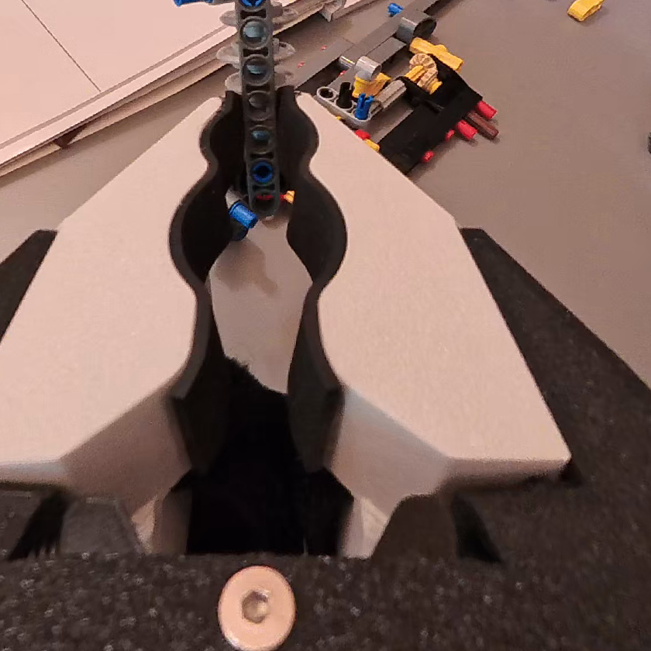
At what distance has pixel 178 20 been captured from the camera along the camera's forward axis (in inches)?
9.22

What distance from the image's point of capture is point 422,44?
0.259 metres

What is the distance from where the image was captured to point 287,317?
8.15 inches

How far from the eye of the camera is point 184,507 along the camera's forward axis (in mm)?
179

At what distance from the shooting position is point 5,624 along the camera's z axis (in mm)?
54

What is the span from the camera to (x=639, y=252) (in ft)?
0.800

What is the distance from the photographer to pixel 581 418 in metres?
0.076

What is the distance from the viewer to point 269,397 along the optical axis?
196 mm
